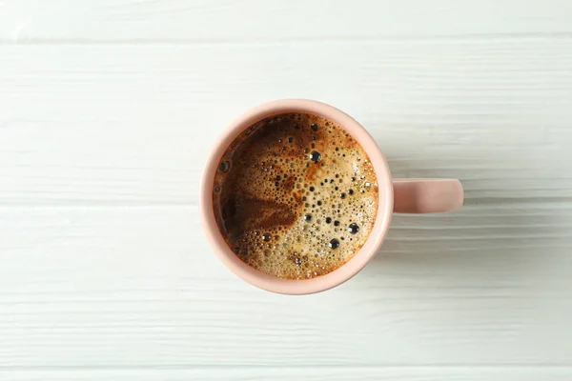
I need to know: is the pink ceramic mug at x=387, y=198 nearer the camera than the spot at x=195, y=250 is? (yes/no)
Yes.
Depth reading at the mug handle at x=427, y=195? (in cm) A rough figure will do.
The camera is 42cm from the mug handle at x=427, y=195.
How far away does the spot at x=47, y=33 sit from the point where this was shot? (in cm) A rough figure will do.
I'd say 47cm.
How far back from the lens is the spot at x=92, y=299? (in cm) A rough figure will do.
48cm, roughly.
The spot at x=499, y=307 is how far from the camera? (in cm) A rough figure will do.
48cm from the camera.
